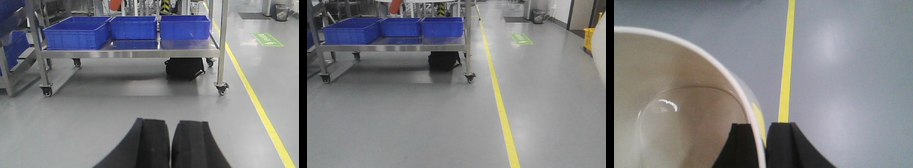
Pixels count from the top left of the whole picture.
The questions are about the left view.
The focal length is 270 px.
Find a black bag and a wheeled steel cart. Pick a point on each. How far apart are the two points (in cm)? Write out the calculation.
Black bag: at (184, 68), depth ≈ 248.2 cm
Wheeled steel cart: at (127, 54), depth ≈ 210.8 cm
Difference in the image plane ≈ 48.1 cm
Depth difference = 248.2 − 210.8 = 37.4 cm
Distance = √(difference in the image plane² + depth difference²) = √(48.1² + 37.4²) = 60.9 cm
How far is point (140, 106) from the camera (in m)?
2.061
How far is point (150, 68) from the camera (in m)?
2.831
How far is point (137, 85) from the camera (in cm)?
242.9
